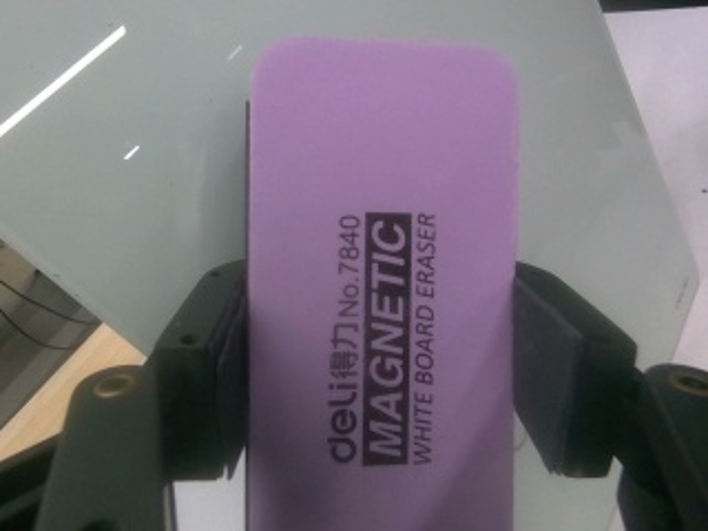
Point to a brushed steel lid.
not in frame
